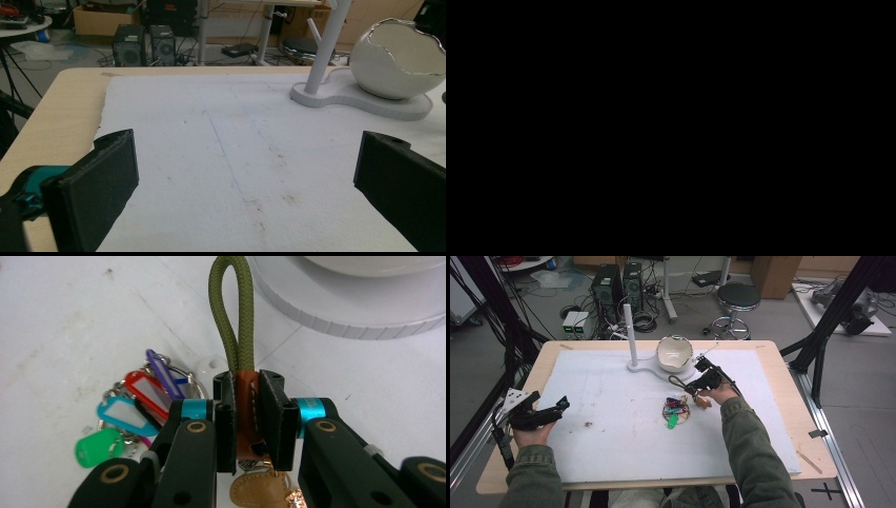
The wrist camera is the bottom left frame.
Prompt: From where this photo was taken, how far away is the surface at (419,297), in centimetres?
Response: 13.5 centimetres

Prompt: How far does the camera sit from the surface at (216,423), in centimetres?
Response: 8.0 centimetres

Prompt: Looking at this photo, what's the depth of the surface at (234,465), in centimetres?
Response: 8.4 centimetres

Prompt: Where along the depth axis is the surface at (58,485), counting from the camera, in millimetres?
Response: 167 millimetres

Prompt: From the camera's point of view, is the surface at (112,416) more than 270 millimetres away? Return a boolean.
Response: False

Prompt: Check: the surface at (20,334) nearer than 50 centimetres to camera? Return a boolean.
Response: True

